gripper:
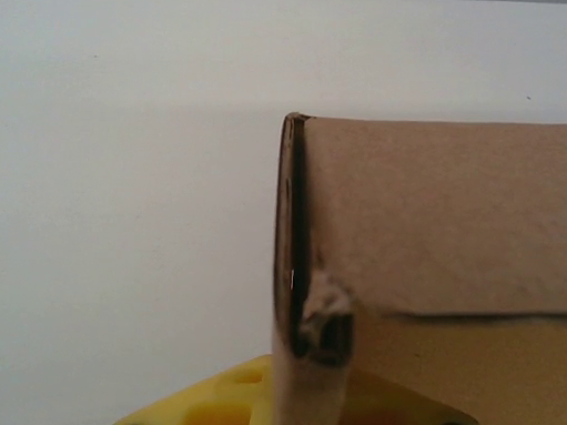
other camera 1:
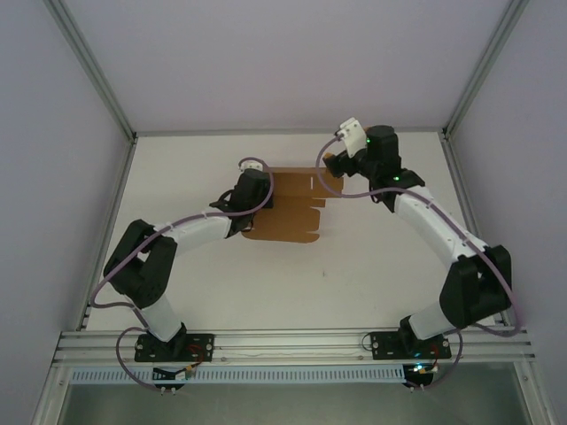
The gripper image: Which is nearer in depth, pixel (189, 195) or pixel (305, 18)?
Pixel (189, 195).

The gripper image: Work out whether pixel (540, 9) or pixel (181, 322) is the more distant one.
Pixel (540, 9).

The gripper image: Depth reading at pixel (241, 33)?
324 mm.

